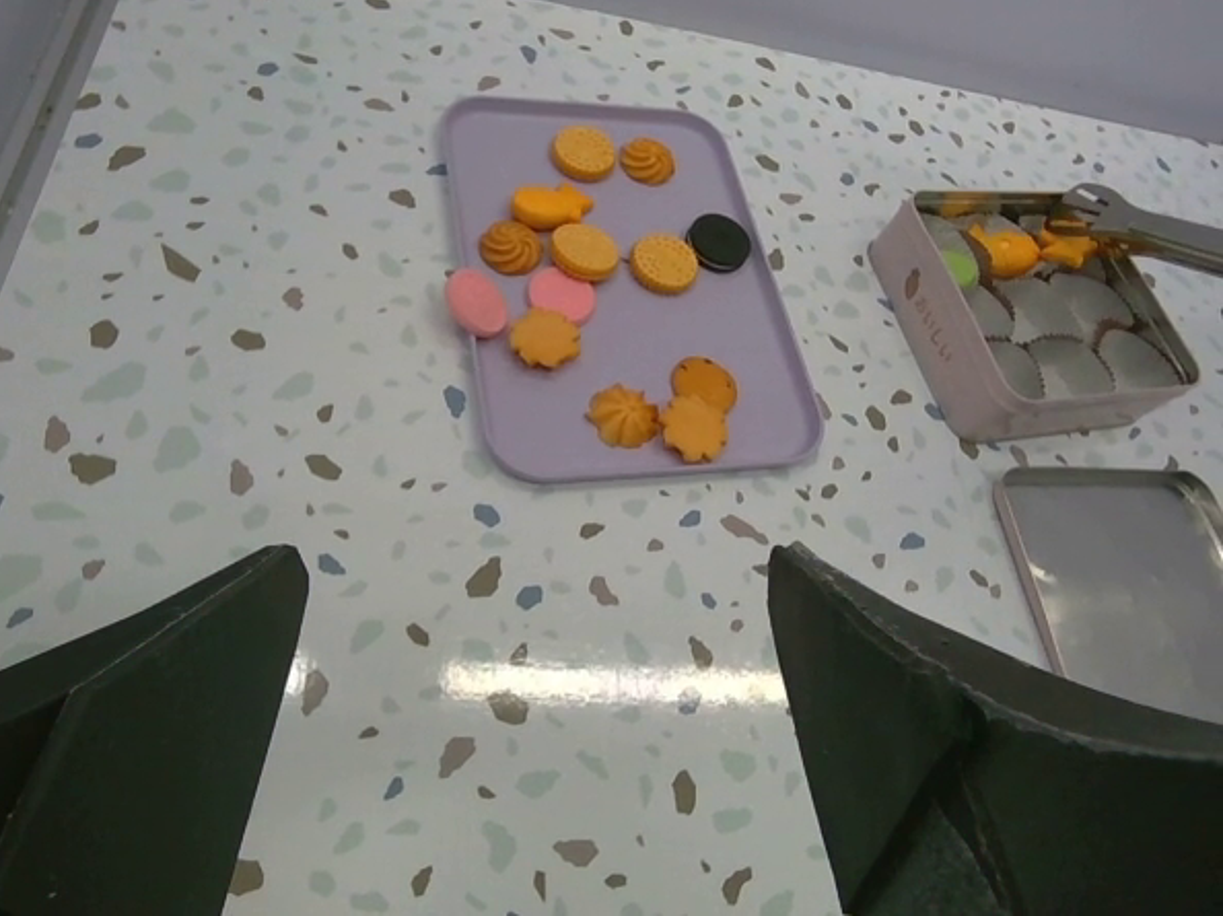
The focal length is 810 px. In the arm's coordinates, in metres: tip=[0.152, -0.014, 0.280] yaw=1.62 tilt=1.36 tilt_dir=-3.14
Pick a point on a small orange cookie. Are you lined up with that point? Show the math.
Small orange cookie: pixel (544, 338)
Going straight down, the gripper lands at: (429, 753)
Offset right in the image: about 0.048 m
Offset up in the image: about 0.236 m
Image right, in the arm's axes = (cos(yaw), sin(yaw)) = (cos(1.62), sin(1.62)) = (-0.049, 0.999)
Image up, in the arm's axes = (-sin(yaw), cos(yaw)) = (-0.999, -0.049)
Move = offset right * image right + offset up * image up = 0.048 * (-0.049, 0.999) + 0.236 * (-0.999, -0.049) = (-0.238, 0.036) m
Target = tip + move = (0.152, -0.014) + (-0.238, 0.036) = (-0.086, 0.022) m
Distance to move = sqrt((-0.238)^2 + 0.036^2) = 0.241 m
Lined up (within 0.02 m)? 0.241 >= 0.02, so no
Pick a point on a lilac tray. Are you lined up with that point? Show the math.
Lilac tray: pixel (731, 320)
Going straight down, the gripper lands at: (429, 753)
Offset right in the image: about 0.180 m
Offset up in the image: about 0.283 m
Image right, in the arm's axes = (cos(yaw), sin(yaw)) = (cos(1.62), sin(1.62)) = (-0.049, 0.999)
Image up, in the arm's axes = (-sin(yaw), cos(yaw)) = (-0.999, -0.049)
Move = offset right * image right + offset up * image up = 0.180 * (-0.049, 0.999) + 0.283 * (-0.999, -0.049) = (-0.292, 0.166) m
Target = tip + move = (0.152, -0.014) + (-0.292, 0.166) = (-0.140, 0.152) m
Distance to move = sqrt((-0.292)^2 + 0.166^2) = 0.336 m
Lined up (within 0.02 m)? 0.336 >= 0.02, so no
